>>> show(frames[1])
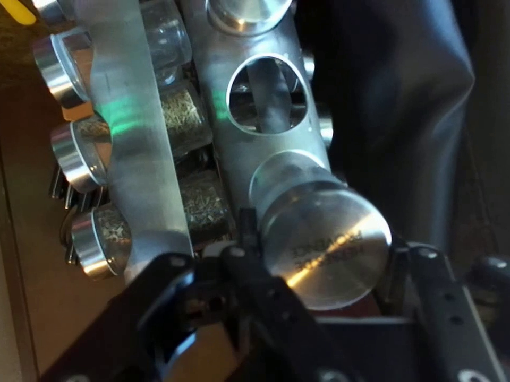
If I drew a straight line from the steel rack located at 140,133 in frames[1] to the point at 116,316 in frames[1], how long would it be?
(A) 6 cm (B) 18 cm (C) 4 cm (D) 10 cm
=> (D) 10 cm
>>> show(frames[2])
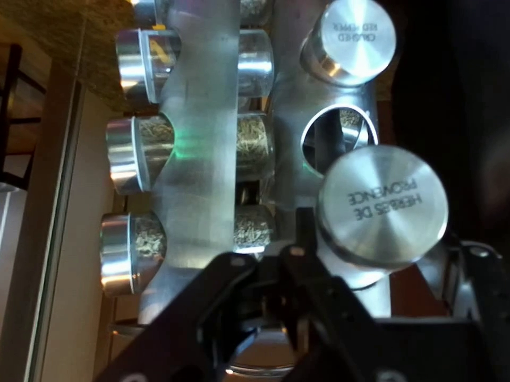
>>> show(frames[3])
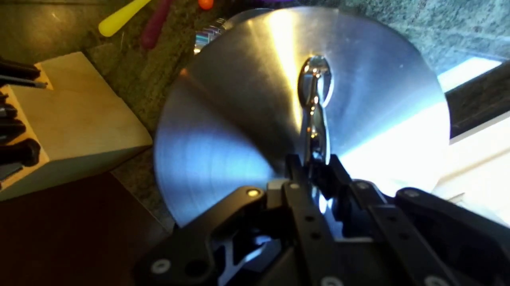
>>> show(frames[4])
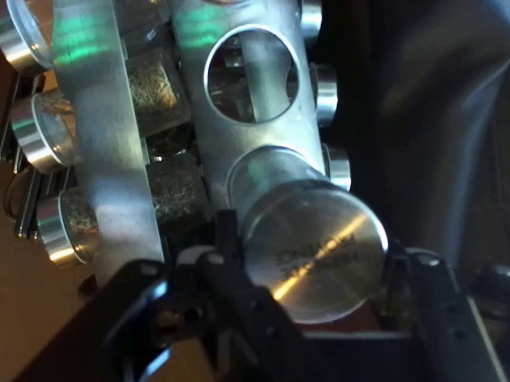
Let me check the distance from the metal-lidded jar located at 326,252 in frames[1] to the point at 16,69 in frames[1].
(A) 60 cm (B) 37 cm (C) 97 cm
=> (A) 60 cm
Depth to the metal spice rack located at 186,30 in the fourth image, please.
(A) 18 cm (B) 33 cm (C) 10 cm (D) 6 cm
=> (A) 18 cm
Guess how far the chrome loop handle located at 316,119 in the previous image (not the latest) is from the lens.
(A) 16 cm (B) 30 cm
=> (A) 16 cm
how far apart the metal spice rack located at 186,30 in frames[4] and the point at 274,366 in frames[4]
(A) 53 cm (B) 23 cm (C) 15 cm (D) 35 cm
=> (C) 15 cm
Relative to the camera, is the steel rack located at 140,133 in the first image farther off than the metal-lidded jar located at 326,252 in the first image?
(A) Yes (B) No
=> (A) Yes
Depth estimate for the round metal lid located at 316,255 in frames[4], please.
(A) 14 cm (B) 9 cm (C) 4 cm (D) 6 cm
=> (A) 14 cm
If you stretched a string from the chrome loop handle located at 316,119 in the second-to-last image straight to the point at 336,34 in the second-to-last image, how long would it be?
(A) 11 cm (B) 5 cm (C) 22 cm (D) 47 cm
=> (B) 5 cm
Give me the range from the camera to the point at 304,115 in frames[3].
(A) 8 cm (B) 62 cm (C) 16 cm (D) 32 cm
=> (C) 16 cm
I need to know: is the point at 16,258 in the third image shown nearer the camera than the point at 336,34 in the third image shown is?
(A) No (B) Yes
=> (A) No
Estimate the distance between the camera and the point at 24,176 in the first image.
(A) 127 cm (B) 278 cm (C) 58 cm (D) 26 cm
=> (C) 58 cm
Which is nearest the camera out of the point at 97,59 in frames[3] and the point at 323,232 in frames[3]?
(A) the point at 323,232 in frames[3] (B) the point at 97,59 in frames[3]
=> (A) the point at 323,232 in frames[3]
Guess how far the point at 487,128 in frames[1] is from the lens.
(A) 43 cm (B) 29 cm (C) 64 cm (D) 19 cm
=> (B) 29 cm
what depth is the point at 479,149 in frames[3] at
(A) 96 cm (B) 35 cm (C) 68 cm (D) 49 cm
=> (D) 49 cm
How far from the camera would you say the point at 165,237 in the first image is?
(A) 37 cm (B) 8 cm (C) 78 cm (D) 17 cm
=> (D) 17 cm
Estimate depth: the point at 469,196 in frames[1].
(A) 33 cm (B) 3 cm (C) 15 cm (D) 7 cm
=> (A) 33 cm
